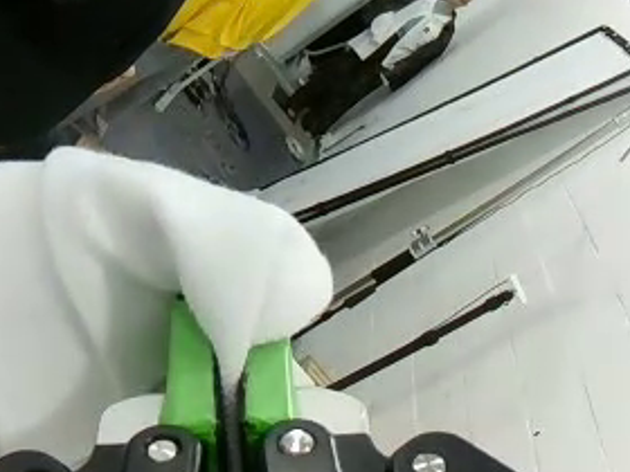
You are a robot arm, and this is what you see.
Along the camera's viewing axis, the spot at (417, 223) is 3614 millimeters out.
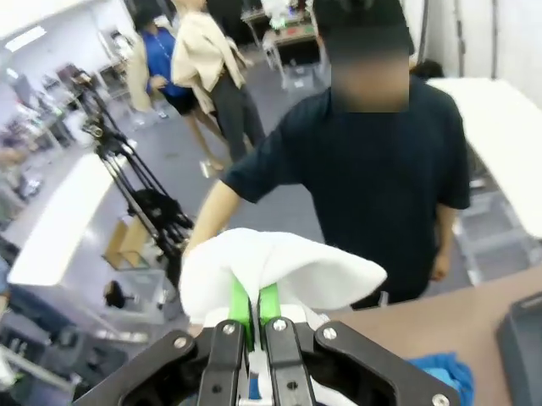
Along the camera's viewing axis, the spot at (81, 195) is 1698 millimeters out.
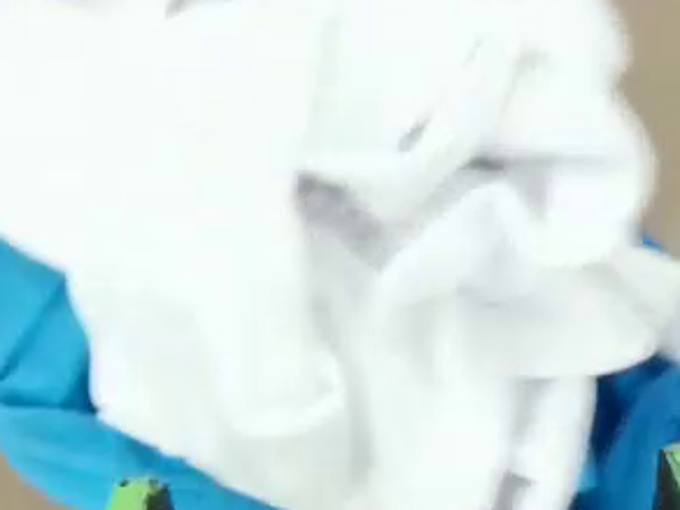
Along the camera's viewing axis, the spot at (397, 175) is 225 millimeters out.
